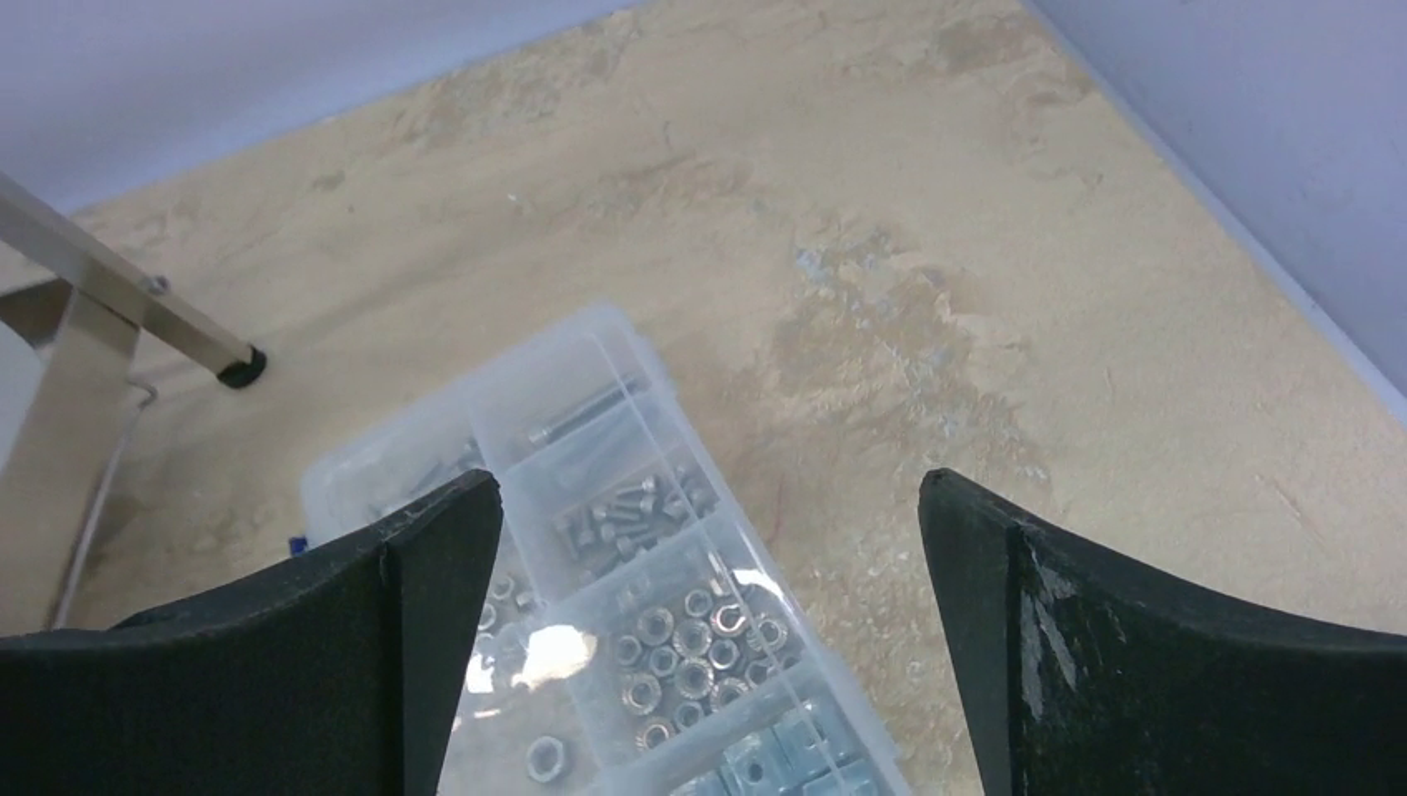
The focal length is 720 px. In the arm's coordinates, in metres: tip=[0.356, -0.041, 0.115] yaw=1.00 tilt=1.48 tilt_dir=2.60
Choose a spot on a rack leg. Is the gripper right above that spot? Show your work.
Rack leg: at (116, 299)
Going straight down, the gripper lands at: (781, 610)
Error right in the picture ≈ -0.269 m
Error up in the picture ≈ 0.136 m
Picture right, in the arm's axes = (cos(yaw), sin(yaw)) = (cos(1.00), sin(1.00)) = (0.540, 0.841)
Picture up, in the arm's axes = (-sin(yaw), cos(yaw)) = (-0.841, 0.540)
Move = error right × picture right + error up × picture up = -0.269 × (0.540, 0.841) + 0.136 × (-0.841, 0.540) = (-0.260, -0.153) m
Target = tip + move = (0.356, -0.041) + (-0.260, -0.153) = (0.096, -0.194) m
Length of the move = √((-0.260)² + (-0.153)²) = 0.302 m
Lined up (within 0.02 m)? 0.302 ≥ 0.02, so no
